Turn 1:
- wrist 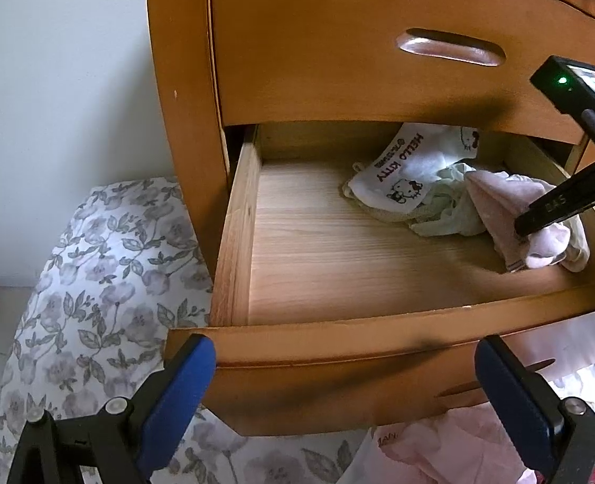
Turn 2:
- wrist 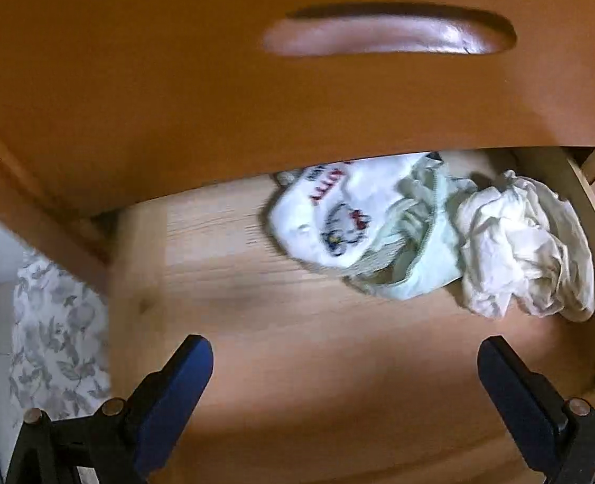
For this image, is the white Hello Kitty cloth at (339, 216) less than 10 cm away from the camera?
no
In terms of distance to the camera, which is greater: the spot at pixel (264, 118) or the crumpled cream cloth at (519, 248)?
Comparing how far the spot at pixel (264, 118) and the crumpled cream cloth at (519, 248) are from the camera, the farther is the crumpled cream cloth at (519, 248).
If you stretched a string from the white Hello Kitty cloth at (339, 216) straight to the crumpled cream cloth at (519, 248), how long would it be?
The segment joining the white Hello Kitty cloth at (339, 216) and the crumpled cream cloth at (519, 248) has a length of 13.4 cm.
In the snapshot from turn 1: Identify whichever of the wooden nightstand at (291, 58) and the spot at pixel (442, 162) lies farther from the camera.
Between the wooden nightstand at (291, 58) and the spot at pixel (442, 162), the one lying at greater depth is the spot at pixel (442, 162).
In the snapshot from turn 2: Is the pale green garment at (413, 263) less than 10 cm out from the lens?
no
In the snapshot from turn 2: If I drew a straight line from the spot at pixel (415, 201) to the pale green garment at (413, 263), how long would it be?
The spot at pixel (415, 201) and the pale green garment at (413, 263) sit about 4.8 cm from each other.
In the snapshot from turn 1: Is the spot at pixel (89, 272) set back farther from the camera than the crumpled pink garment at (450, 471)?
yes
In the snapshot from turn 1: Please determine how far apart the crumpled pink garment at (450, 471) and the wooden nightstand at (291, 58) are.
The distance of the crumpled pink garment at (450, 471) from the wooden nightstand at (291, 58) is about 33.4 cm.
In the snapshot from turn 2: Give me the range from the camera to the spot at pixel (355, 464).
The distance between the lens and the spot at pixel (355, 464) is 17.6 cm.
